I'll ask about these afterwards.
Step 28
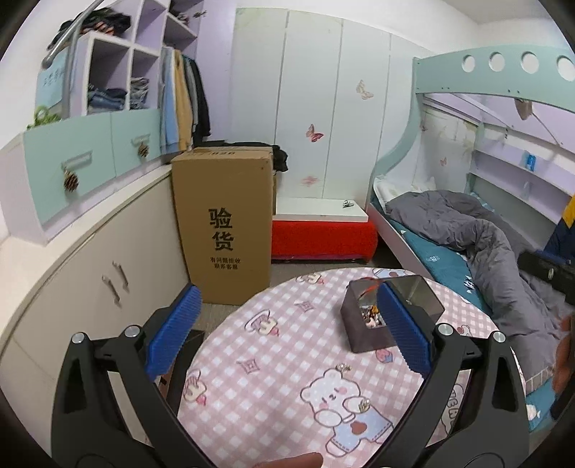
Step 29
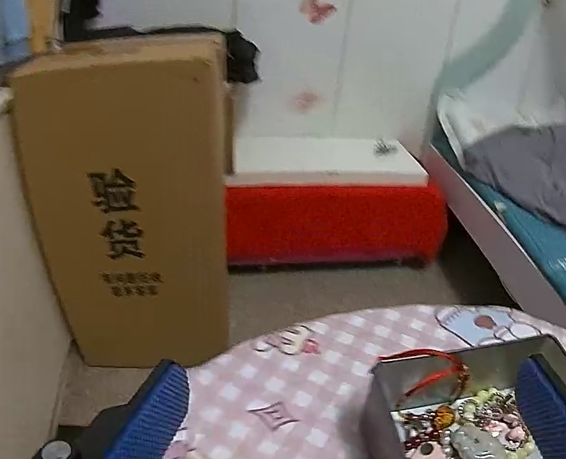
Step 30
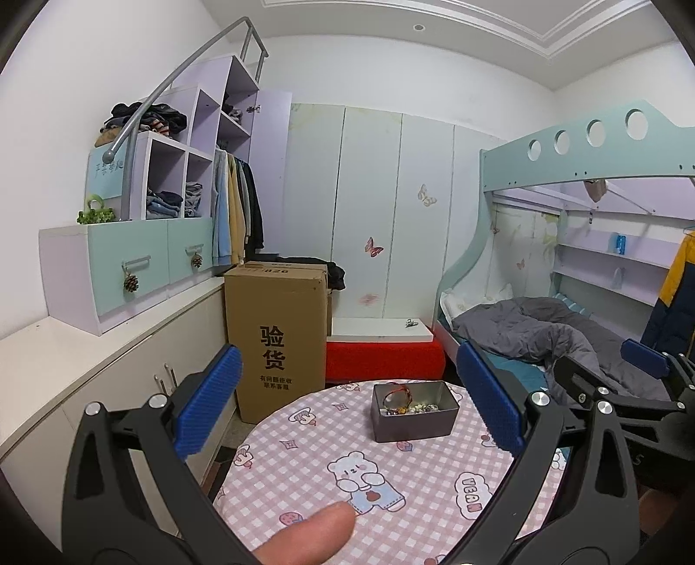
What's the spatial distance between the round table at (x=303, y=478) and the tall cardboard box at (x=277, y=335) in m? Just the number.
0.845

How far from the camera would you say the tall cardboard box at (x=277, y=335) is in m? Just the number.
1.111

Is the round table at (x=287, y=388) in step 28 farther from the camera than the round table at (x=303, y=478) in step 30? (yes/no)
No.

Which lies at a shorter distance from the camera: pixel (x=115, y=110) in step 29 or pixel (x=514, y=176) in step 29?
pixel (x=115, y=110) in step 29

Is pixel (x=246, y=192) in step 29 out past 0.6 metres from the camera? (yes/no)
Yes.

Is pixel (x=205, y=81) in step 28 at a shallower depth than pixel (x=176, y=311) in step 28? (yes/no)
No.

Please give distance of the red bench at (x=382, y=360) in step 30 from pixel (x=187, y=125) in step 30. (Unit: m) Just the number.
1.579

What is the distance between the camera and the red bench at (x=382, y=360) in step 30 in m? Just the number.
1.539

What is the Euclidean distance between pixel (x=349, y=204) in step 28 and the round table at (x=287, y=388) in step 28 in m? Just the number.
1.510

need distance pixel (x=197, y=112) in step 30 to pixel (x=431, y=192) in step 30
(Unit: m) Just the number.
1.518

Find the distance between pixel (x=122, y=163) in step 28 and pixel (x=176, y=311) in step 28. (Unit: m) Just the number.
0.826

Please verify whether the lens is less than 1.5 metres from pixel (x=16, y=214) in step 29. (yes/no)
Yes.

